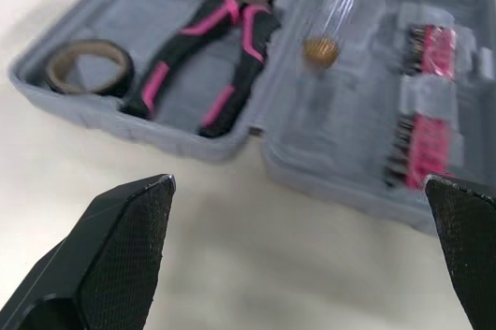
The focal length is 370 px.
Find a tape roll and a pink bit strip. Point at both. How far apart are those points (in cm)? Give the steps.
Tape roll: at (63, 61), depth ~ 18.9 cm
Pink bit strip: at (211, 117), depth ~ 17.5 cm
Offset in the image plane ~ 8.5 cm
Depth offset = 18.9 - 17.5 = 1.4 cm
Distance = sqrt(offset in the image plane**2 + depth offset**2) = sqrt(8.5**2 + 1.4**2) = 8.6 cm
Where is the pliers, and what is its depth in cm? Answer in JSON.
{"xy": [248, 5], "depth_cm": 22.5}
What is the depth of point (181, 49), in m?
0.197
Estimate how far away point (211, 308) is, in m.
0.142
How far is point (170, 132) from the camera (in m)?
0.164
